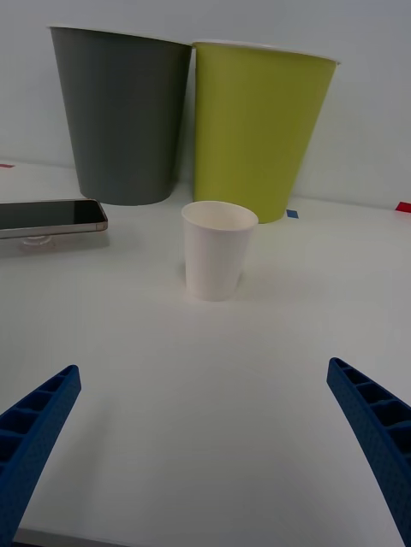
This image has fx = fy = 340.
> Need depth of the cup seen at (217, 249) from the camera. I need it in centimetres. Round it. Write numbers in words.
thirty centimetres
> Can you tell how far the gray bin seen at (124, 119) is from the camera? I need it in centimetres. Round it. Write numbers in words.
forty-six centimetres
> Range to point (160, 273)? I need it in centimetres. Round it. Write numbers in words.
thirty-seven centimetres
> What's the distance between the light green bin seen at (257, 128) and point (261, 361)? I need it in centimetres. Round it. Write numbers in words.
thirty-one centimetres
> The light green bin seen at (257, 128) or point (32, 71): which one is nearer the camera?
the light green bin seen at (257, 128)
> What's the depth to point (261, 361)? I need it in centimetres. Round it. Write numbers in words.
twenty-seven centimetres
